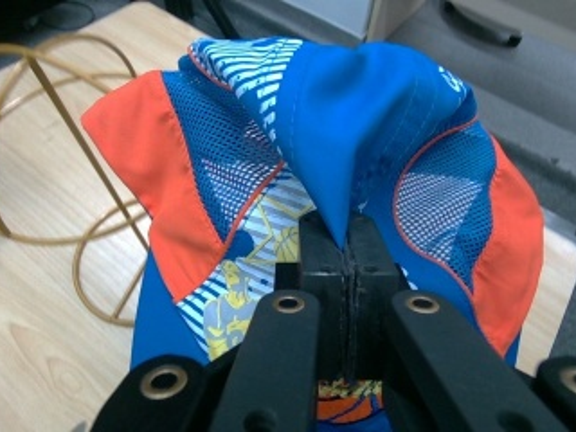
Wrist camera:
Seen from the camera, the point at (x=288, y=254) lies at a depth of 12.0 centimetres.
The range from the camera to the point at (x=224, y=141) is 12.8 centimetres.
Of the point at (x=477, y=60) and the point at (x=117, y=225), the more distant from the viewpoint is the point at (x=477, y=60).
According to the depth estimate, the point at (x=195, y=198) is 13.1 centimetres from the camera.
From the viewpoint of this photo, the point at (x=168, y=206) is 13.5 centimetres away.
